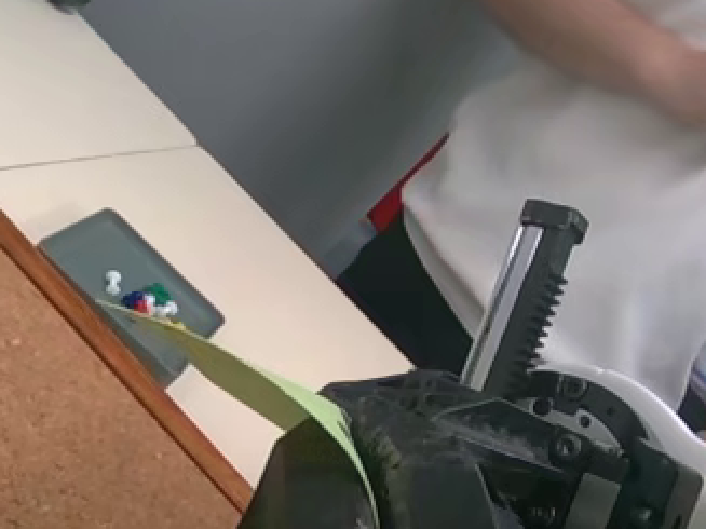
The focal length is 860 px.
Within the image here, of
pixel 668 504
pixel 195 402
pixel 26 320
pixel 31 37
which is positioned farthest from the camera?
pixel 31 37

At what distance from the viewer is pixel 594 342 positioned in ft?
2.799

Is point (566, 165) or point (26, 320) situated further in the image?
point (566, 165)

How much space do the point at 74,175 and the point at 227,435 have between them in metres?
0.197

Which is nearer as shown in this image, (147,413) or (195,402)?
(147,413)

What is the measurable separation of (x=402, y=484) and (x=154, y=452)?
27.4 cm

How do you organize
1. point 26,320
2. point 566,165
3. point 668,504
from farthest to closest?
1. point 566,165
2. point 26,320
3. point 668,504

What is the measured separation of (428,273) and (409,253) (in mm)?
36

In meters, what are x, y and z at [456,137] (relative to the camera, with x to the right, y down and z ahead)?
(0.105, -0.129, 0.909)

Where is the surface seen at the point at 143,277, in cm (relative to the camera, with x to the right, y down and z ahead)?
(-11.2, 0.7, 45.0)

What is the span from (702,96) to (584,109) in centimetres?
11.2

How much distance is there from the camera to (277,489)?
0.072 meters

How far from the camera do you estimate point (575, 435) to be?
0.162 metres

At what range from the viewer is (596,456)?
162 millimetres

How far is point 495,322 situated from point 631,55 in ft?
2.153

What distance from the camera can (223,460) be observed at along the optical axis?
35.6 centimetres

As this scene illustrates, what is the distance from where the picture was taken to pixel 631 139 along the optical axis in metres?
0.816

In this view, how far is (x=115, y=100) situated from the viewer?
645mm

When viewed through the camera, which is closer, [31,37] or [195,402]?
[195,402]

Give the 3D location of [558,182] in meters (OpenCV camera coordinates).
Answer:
(0.192, -0.075, 0.838)

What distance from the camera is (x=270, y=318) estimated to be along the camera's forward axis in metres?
0.558

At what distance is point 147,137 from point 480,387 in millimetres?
509

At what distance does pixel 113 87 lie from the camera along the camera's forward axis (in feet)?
2.172
